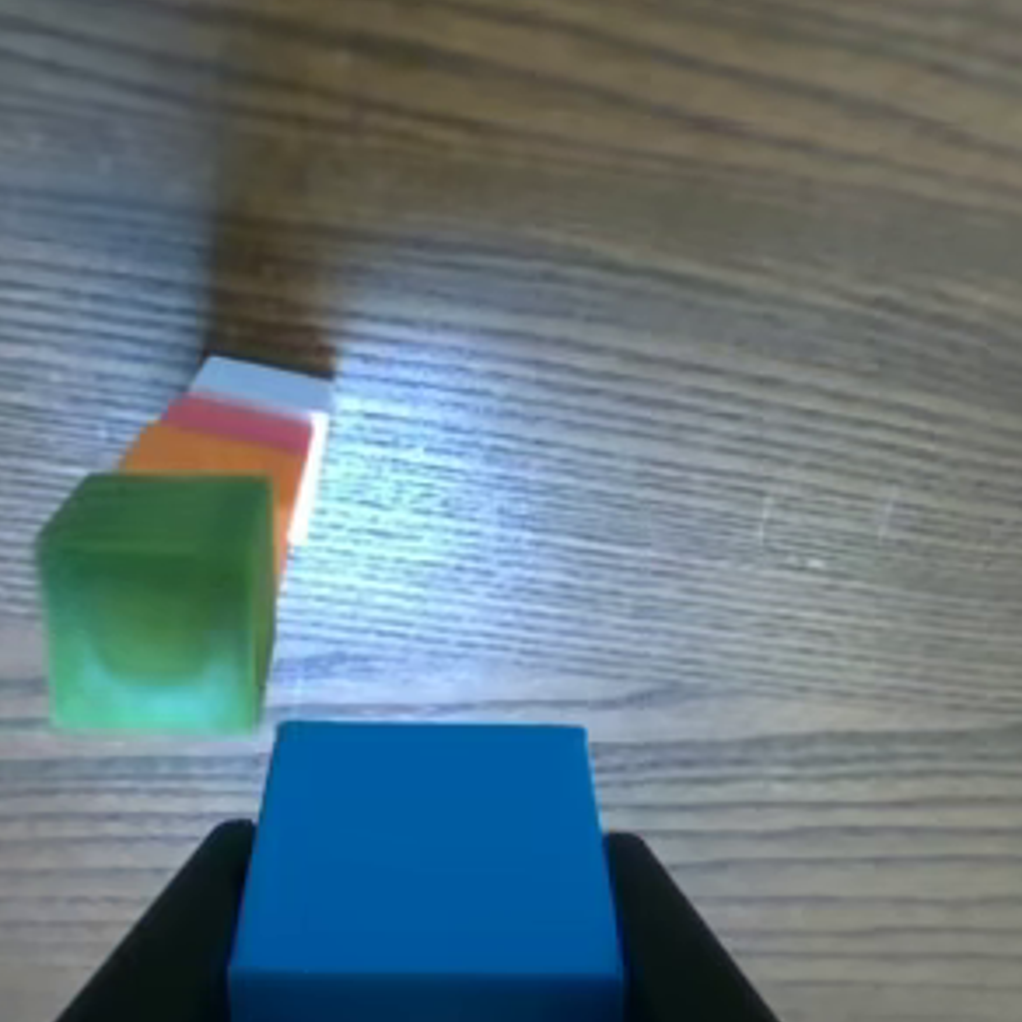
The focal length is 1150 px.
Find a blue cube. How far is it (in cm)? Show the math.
Position in the image: (425, 981)
Edges: (236, 943), (617, 943)
Apparent span = 617 − 236 = 381 px
True span ≈ 2.6 cm
Depth = focal length × true span ÷ apparent span = 1150 × 2.6 ÷ 381 = 7.8 cm
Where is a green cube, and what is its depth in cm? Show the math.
Position in the image: (159, 586)
Edges: (155, 477), (155, 729)
Apparent span = 729 − 477 = 252 px
True span ≈ 3.3 cm
Depth = focal length × true span ÷ apparent span = 1150 × 3.3 ÷ 252 = 15.1 cm
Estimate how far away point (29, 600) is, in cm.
24.7
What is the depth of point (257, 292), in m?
0.225
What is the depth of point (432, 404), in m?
0.234
